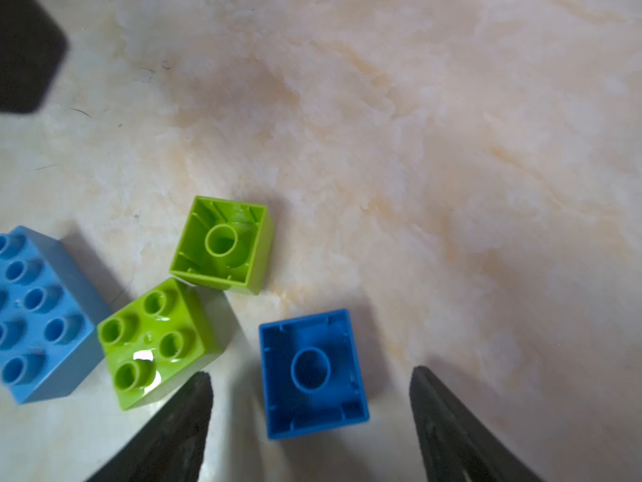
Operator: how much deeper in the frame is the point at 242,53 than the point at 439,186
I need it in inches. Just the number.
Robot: 1.4
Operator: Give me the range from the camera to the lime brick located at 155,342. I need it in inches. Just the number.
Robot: 3.8
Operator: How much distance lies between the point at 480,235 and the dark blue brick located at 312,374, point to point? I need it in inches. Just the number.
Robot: 3.8
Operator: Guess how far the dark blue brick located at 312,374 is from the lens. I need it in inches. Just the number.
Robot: 3.8
